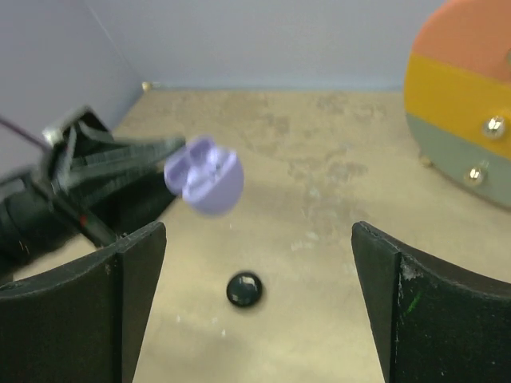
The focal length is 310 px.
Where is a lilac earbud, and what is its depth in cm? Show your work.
Pixel: (203, 171)
Endpoints: (176, 152), (239, 197)
Apparent size = √((239 - 176)² + (197 - 152)²) = 77 px
Physical size ≈ 5.2 cm
Depth = focal length · physical size / apparent size = 310 · 5.2 / 77 = 20.9 cm
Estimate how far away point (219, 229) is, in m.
0.493
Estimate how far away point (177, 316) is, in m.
0.429
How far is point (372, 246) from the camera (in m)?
0.123
